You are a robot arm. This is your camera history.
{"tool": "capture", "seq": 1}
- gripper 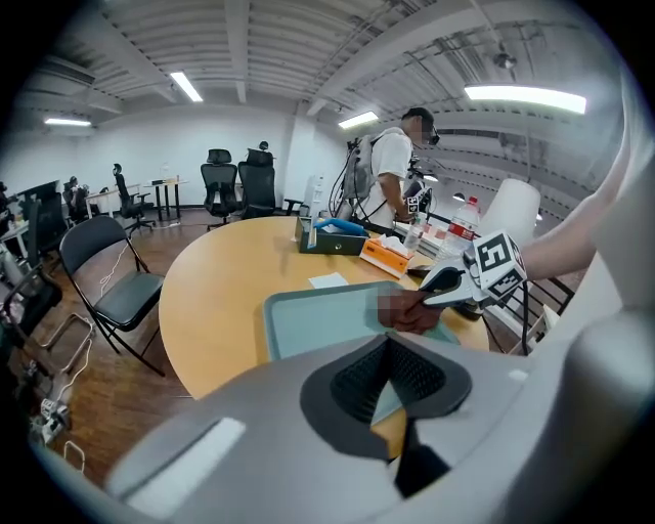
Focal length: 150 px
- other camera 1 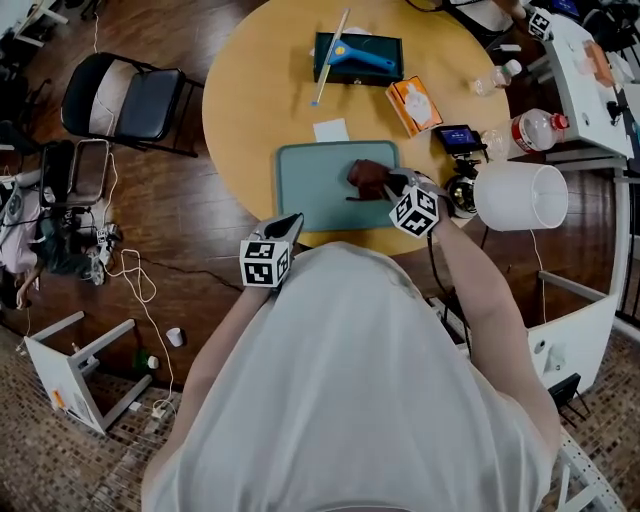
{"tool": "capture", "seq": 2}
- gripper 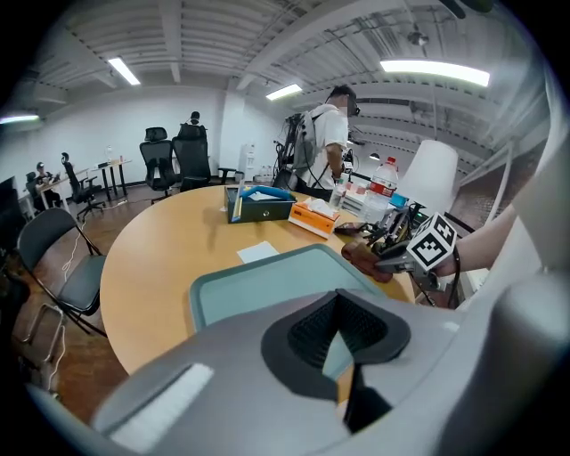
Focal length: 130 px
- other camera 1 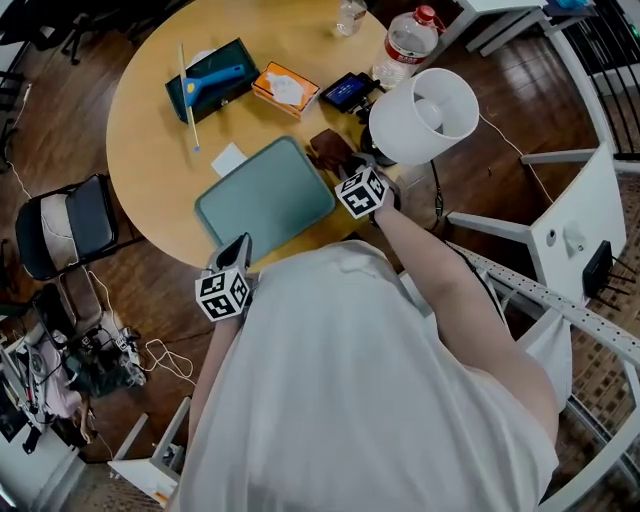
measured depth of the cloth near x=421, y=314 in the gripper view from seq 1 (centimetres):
26.6
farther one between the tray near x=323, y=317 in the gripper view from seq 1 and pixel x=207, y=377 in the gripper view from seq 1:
tray near x=323, y=317 in the gripper view from seq 1
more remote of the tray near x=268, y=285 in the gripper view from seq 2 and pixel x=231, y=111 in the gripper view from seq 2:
pixel x=231, y=111 in the gripper view from seq 2
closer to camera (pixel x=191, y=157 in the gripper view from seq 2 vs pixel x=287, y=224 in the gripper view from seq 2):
pixel x=287, y=224 in the gripper view from seq 2
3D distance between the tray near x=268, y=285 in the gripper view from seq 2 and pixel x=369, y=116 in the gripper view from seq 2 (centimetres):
496.9
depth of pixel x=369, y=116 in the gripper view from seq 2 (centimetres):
292.4
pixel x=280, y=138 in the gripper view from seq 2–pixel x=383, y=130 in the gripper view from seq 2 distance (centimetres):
333.4
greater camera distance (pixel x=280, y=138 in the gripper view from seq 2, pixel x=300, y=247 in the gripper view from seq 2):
pixel x=280, y=138 in the gripper view from seq 2
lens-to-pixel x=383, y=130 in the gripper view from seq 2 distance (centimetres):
316.6
